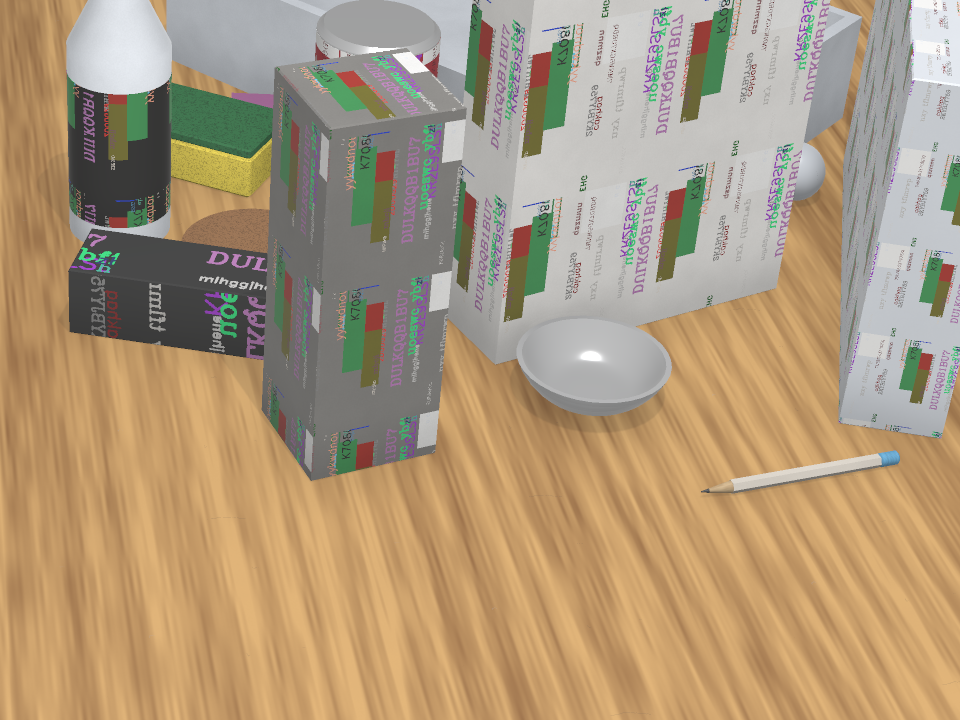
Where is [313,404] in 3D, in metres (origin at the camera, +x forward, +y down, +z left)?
(1.100, 0.022, 0.082)

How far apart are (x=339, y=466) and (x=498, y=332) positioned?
0.450 ft

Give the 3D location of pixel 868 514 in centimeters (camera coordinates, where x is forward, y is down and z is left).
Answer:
(114.2, 7.9, -19.9)

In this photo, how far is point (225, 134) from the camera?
1.35m

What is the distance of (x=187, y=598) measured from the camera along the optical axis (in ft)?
3.42

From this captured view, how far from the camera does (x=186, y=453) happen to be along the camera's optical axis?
113.6cm

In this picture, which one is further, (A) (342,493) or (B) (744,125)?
(B) (744,125)

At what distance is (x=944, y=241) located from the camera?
1.14 meters

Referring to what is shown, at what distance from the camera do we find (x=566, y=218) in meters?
1.20

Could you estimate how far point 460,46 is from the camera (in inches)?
60.97

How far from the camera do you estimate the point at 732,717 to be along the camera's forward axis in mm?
1006

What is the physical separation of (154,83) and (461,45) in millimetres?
355

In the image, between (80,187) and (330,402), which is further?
(80,187)

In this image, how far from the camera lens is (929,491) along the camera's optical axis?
3.817ft

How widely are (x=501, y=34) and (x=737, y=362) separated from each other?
0.24 metres

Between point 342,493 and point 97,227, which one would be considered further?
point 97,227

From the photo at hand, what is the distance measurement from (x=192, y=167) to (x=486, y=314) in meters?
0.24

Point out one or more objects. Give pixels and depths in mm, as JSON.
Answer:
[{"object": "bowl", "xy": [593, 364], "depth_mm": 1228}, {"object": "sponge", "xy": [220, 141], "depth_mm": 1343}]
